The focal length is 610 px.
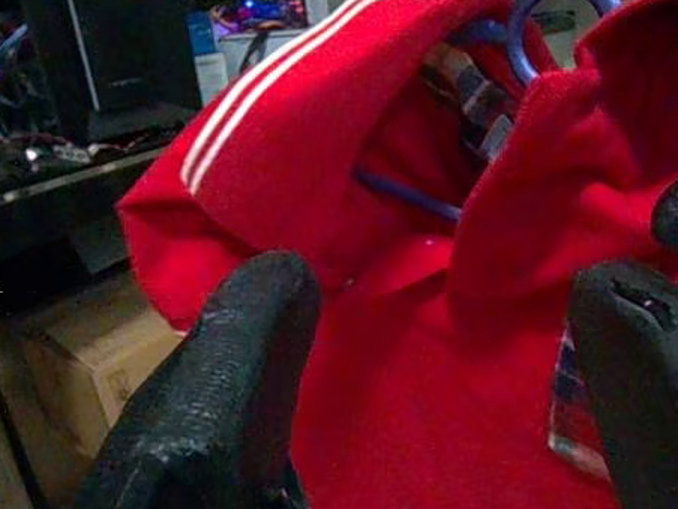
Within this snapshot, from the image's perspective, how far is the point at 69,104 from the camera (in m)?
0.749

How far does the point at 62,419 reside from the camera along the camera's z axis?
947mm

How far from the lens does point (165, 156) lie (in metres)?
0.235

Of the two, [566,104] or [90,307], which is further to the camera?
[90,307]

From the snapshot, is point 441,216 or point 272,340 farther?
point 441,216

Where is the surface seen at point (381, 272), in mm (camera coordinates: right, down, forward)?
(16, 7, 229)

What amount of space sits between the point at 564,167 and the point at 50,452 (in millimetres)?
1061

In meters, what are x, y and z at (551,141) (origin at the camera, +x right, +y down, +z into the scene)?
(0.058, -0.031, 0.162)

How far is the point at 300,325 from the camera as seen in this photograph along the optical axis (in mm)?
93

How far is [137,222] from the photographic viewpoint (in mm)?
249

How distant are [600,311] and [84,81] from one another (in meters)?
0.771

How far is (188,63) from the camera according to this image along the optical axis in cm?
83.6

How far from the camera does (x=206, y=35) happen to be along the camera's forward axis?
3.168 feet

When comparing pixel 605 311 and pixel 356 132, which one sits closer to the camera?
pixel 605 311

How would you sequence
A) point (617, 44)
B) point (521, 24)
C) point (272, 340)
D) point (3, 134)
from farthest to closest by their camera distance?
point (3, 134), point (521, 24), point (617, 44), point (272, 340)

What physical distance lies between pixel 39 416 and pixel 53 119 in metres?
0.497

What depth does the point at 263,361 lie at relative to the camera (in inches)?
2.81

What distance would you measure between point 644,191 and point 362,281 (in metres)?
0.107

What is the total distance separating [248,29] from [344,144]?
3.150 ft

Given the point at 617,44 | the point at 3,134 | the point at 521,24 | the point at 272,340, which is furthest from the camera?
the point at 3,134

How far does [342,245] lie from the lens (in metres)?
0.232

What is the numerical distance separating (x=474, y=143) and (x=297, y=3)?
1.000 meters

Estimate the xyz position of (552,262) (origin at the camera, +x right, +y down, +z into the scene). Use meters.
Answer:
(0.064, 0.002, 0.179)
